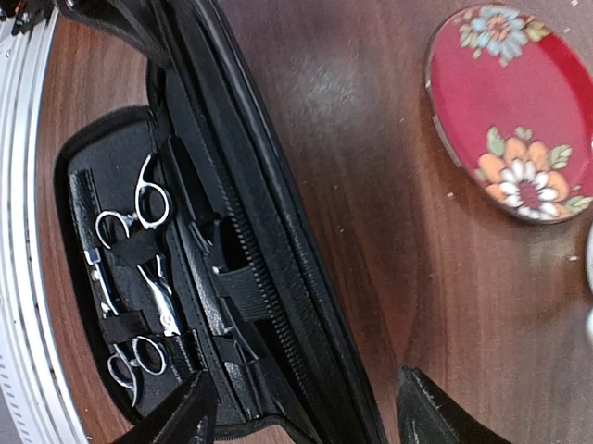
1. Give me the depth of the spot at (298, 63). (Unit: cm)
That's 19.0 centimetres.
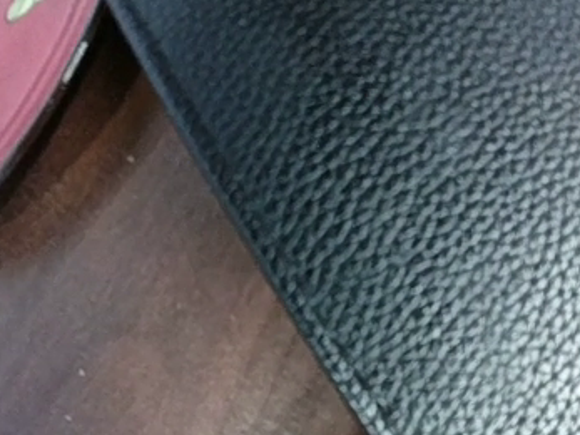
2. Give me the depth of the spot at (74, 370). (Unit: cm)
That's 12.9 centimetres.
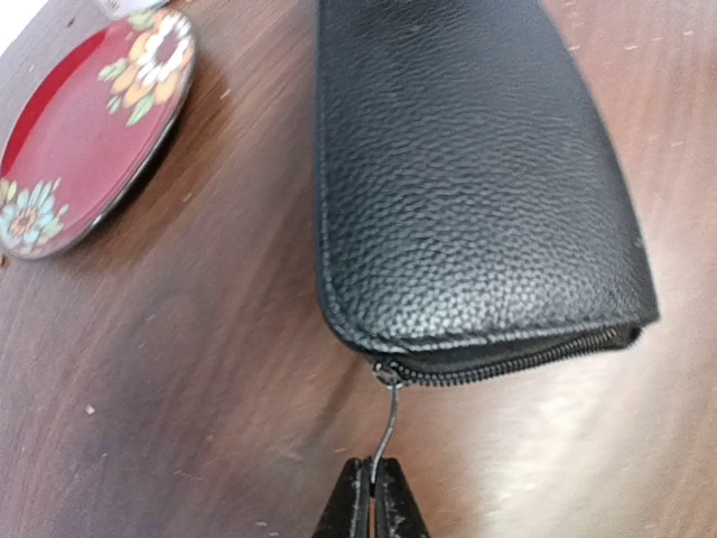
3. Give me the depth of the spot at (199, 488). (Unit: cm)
That's 12.2 centimetres.
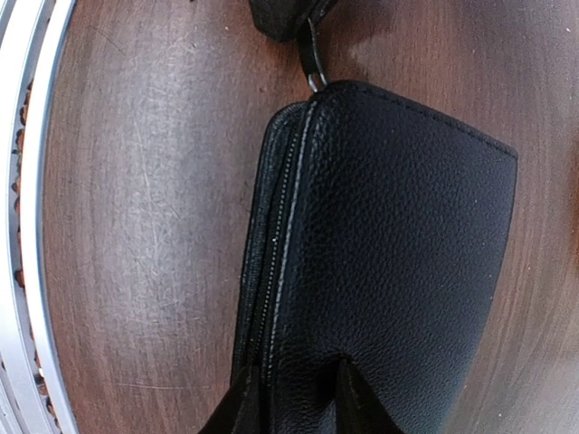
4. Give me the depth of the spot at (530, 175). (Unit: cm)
That's 13.2 centimetres.
